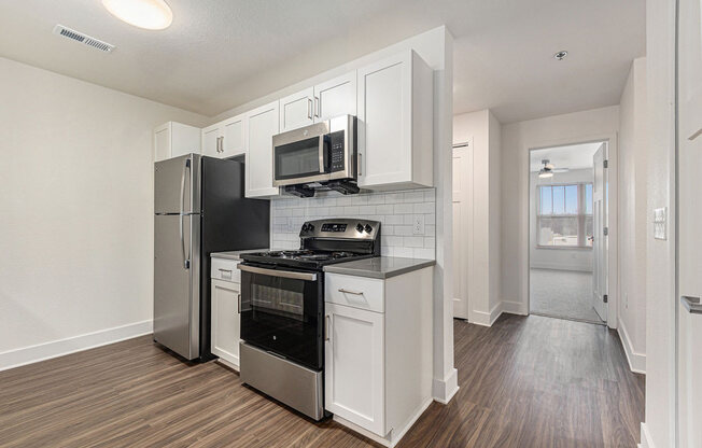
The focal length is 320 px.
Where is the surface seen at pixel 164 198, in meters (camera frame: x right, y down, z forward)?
(-1.75, -0.24, 2.99)

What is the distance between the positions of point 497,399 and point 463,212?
228 centimetres

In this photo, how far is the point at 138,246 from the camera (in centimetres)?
349

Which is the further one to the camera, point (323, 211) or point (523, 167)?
point (523, 167)

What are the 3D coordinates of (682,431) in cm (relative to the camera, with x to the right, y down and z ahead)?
(117, 73, 113)

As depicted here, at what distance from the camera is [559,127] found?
3.96 m

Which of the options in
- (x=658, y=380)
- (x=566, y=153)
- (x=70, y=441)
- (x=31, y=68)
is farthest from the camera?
(x=566, y=153)

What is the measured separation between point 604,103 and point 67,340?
6.03 meters

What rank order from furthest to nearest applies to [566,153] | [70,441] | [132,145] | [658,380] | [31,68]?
[566,153]
[132,145]
[31,68]
[70,441]
[658,380]

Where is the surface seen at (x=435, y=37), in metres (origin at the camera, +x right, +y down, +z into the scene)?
(0.59, -1.31, 2.24)

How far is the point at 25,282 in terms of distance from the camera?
279cm

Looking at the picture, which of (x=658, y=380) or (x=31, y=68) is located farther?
(x=31, y=68)

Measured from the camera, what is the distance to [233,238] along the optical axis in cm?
302

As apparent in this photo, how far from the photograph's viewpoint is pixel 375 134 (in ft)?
6.89

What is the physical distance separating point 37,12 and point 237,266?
83.4 inches

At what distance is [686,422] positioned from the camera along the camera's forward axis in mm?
1087

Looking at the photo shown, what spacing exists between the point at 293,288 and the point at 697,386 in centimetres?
176

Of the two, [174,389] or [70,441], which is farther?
[174,389]

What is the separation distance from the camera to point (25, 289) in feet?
9.17

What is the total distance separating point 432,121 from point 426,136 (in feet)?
0.50

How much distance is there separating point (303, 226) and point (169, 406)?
1.61 meters

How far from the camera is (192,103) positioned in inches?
147

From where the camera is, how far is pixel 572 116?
3.87 m
